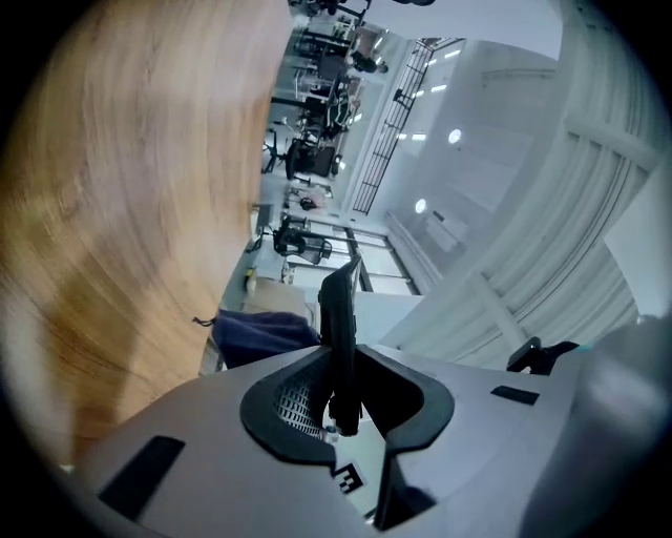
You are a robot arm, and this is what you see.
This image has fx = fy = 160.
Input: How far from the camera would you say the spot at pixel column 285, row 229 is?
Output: About 2.172m
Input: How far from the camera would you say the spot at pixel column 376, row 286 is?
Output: About 4.547m
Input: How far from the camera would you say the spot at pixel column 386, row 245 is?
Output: About 6.529m
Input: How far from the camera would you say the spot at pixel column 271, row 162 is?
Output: About 1.966m
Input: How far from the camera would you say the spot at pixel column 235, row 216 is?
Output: About 0.514m
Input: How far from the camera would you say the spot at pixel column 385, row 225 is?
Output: About 7.391m
